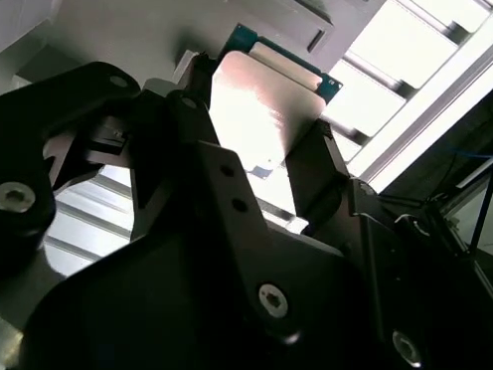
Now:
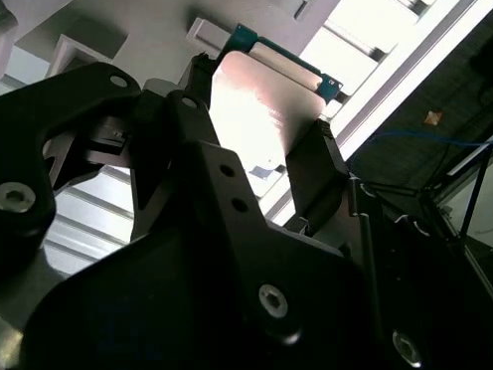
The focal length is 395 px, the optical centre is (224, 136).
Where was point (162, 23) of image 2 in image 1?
[145, 55]
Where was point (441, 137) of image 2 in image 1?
[447, 147]
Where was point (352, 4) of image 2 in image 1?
[377, 32]
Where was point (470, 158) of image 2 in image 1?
[480, 171]
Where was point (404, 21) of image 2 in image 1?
[437, 49]
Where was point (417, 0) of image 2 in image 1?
[456, 26]
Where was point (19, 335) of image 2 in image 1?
on the gripper
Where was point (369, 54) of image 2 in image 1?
[394, 88]
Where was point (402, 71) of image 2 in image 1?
[433, 108]
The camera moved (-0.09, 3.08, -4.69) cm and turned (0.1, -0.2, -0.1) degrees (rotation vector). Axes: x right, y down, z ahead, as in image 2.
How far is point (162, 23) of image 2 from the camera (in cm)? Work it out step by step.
Same point in image 1: (145, 55)
Lens distortion: small
With the camera's turn undone = (145, 55) rotated by (-0.1, 0.2, 0.1) degrees = (147, 56)
Shift in y = 56 - 23 = 33 px
Pixels from centre = 56 - 136 = -80 px
Depth = (focal length * move down - pixels from centre * move ahead) / shift = (395 * 3.08 - (-80) * (-4.69)) / 33 = (1216.6 - 375.2) / 33 = 841.4 / 33 = 25.5 cm
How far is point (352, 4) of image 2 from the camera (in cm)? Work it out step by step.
Same point in image 1: (377, 32)
Lens distortion: small
With the camera's turn undone = (377, 32) rotated by (-0.1, 0.2, 0.1) degrees = (379, 33)
Shift in y = 33 - 4 = 29 px
Pixels from centre = 33 - 136 = -103 px
Depth = (focal length * move down - pixels from centre * move ahead) / shift = (395 * 3.08 - (-103) * (-4.69)) / 29 = (1216.6 - 483.07) / 29 = 733.53 / 29 = 25.3 cm
